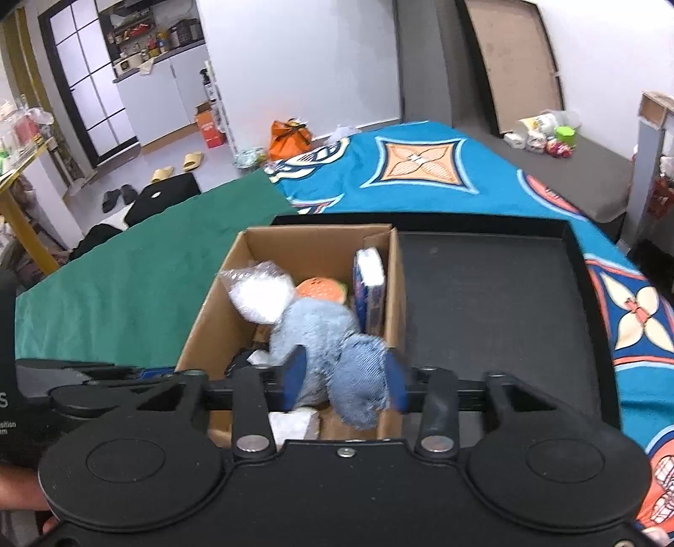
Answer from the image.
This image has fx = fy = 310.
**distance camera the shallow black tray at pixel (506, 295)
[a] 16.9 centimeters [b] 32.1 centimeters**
b

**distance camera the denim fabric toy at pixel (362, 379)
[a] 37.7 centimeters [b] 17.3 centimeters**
b

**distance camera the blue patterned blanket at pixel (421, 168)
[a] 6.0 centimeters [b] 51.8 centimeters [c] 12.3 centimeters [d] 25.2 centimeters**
b

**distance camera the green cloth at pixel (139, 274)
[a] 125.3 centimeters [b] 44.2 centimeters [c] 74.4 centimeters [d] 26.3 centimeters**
b

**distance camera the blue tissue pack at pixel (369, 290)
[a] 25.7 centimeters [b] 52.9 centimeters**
a

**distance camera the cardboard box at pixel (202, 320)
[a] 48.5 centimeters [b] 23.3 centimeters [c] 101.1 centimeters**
b

